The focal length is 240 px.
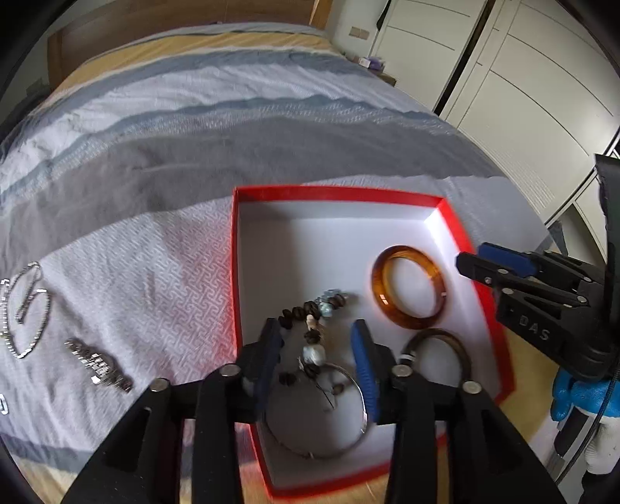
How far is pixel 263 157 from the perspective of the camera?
0.245 m

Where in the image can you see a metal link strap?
[97,363]

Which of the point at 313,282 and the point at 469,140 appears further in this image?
the point at 469,140

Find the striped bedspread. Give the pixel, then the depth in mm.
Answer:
(233, 128), 271 mm

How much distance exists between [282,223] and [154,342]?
140 mm

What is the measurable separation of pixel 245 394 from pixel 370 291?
13.9cm

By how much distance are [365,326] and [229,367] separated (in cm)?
6.4

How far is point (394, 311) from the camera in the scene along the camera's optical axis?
0.177 metres

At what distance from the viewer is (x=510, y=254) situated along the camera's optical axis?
0.145 meters

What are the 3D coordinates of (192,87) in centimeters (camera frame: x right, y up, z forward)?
(-25.5, 36.6, 34.6)

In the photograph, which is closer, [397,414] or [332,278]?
[397,414]

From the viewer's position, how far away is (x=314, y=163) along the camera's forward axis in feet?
0.844

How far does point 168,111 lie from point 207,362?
385 millimetres

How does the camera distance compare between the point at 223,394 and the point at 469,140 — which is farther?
the point at 469,140

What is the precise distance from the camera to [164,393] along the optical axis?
6.0 centimetres

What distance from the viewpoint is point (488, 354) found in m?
0.166

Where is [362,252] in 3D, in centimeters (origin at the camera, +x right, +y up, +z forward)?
(4.1, 1.0, 20.6)

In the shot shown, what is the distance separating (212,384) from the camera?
68 millimetres

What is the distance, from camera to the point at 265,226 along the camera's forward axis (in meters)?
0.195
